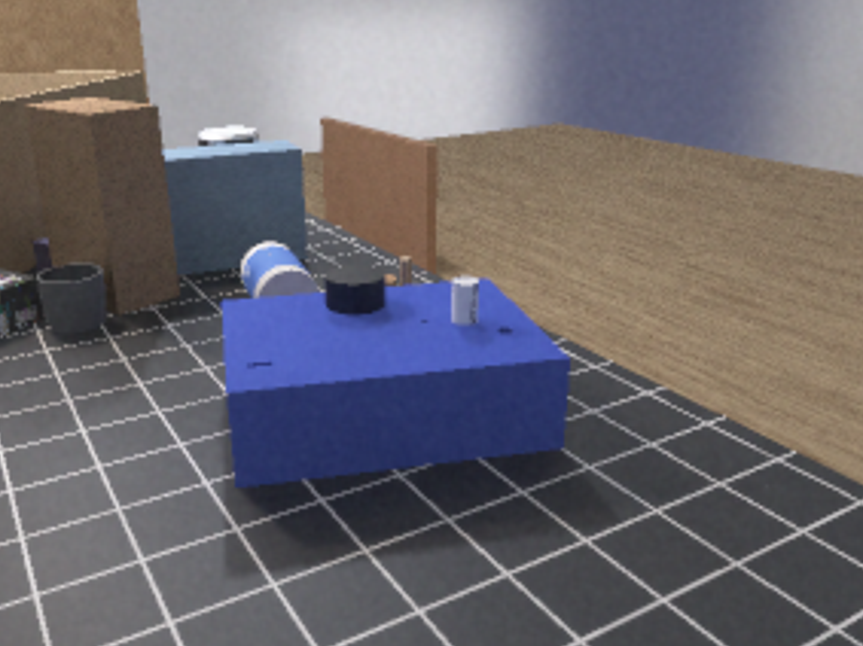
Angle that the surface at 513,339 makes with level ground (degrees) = 1
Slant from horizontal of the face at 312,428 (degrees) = 90
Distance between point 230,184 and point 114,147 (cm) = 14.6
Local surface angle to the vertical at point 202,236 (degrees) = 0
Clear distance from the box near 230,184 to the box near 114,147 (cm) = 1.0
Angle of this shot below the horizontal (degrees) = 22
